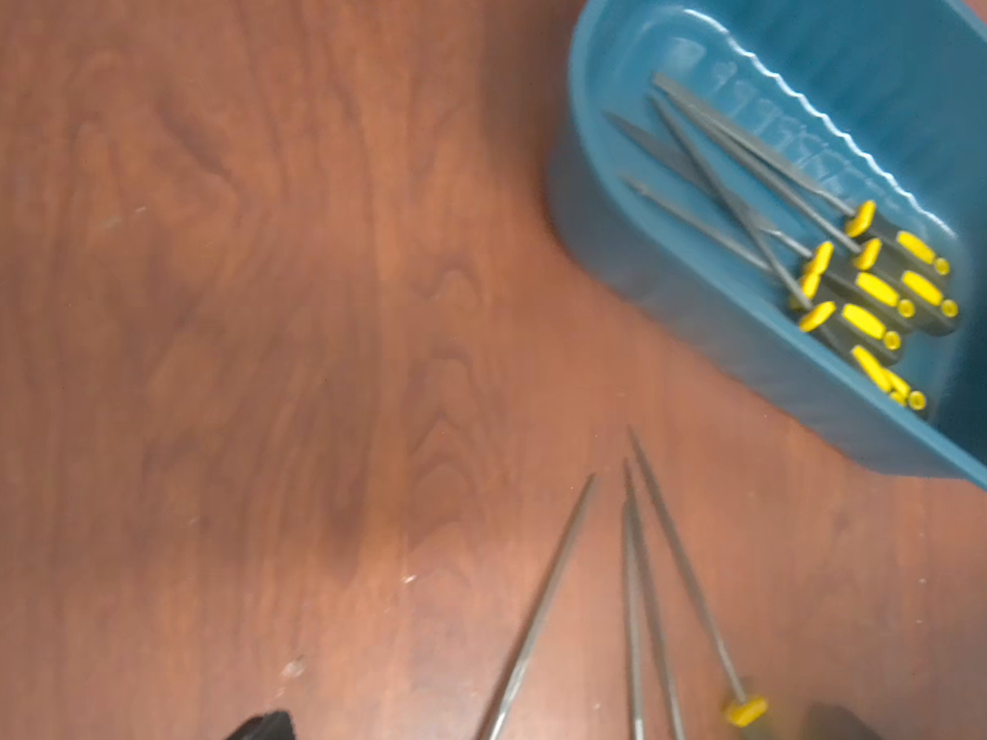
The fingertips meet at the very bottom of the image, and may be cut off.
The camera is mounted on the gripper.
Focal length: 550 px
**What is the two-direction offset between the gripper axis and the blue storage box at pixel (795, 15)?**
right 0.108 meters; up 0.126 meters

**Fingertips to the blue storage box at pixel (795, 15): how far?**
0.286 meters

